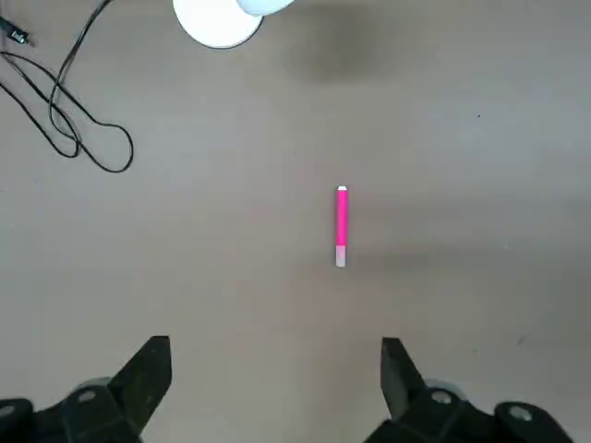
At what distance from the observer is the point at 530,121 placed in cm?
57.2

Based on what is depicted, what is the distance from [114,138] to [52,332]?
36.1 centimetres

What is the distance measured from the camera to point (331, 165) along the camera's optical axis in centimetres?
58.3

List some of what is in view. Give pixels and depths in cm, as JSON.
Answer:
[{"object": "pink marker", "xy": [341, 227], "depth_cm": 58.7}]

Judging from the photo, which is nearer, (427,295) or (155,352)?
(155,352)

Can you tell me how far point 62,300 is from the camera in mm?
618

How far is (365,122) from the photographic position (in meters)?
0.572

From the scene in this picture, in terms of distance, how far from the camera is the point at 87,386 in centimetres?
10.1

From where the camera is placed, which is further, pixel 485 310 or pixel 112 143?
pixel 485 310

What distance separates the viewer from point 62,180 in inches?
23.11

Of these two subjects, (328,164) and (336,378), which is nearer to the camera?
(328,164)

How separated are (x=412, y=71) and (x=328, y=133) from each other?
0.162 metres

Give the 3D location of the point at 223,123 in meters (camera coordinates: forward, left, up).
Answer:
(0.573, 0.117, 0.166)

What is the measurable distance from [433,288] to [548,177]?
0.860ft

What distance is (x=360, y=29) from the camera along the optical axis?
1.806 feet

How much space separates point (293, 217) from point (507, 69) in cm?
41.2

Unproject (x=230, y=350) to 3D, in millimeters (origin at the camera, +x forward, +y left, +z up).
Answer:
(631, 118, -218)

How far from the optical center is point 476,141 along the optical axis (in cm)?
57.7
